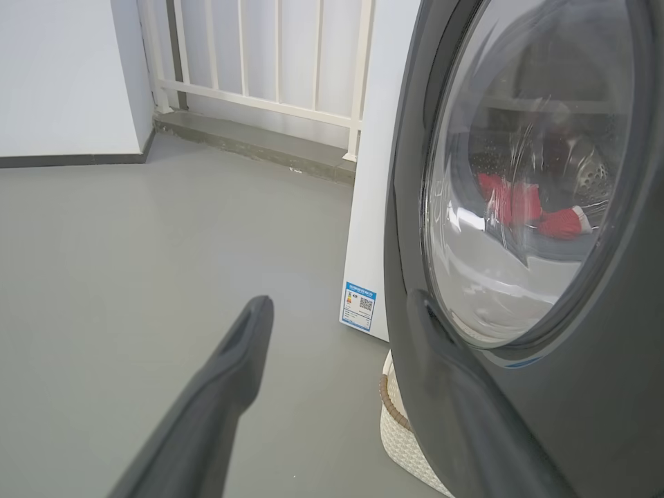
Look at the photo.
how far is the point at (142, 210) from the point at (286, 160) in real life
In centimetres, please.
52.5 cm
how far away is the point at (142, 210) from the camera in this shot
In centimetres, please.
104.7 cm
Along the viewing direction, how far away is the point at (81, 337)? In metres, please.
0.633 m
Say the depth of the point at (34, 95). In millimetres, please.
1131 mm
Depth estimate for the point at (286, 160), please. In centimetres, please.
129.4 cm
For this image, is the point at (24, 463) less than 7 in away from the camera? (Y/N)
N
